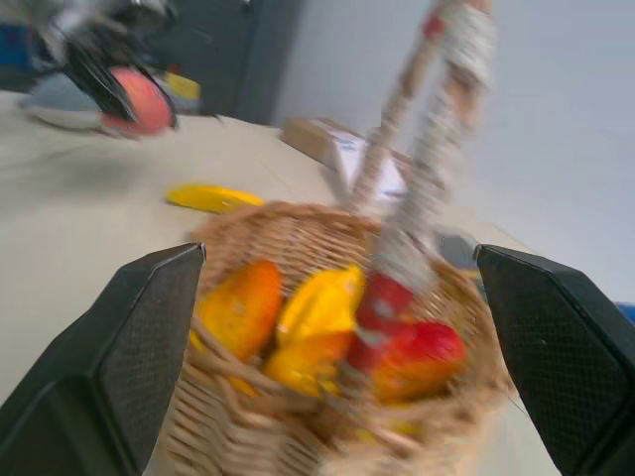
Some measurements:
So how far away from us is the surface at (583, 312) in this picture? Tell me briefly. The surface at (583, 312) has a depth from the camera of 0.063 metres.
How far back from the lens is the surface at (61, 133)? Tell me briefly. In this image, the depth of the surface at (61, 133) is roughly 0.534 metres.
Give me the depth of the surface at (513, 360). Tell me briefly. From the lens, the surface at (513, 360) is about 0.082 metres away.
